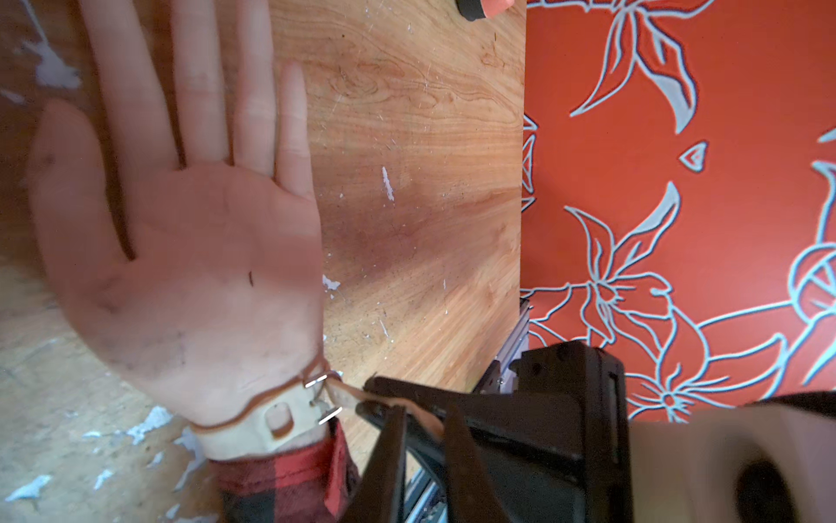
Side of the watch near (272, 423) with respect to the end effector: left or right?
I'm going with left.

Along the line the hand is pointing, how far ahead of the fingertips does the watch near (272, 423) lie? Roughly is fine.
The watch near (272, 423) is 3 cm ahead.

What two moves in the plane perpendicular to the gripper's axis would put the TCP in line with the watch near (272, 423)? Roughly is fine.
The gripper should go 7 cm to the left and 4 cm down.

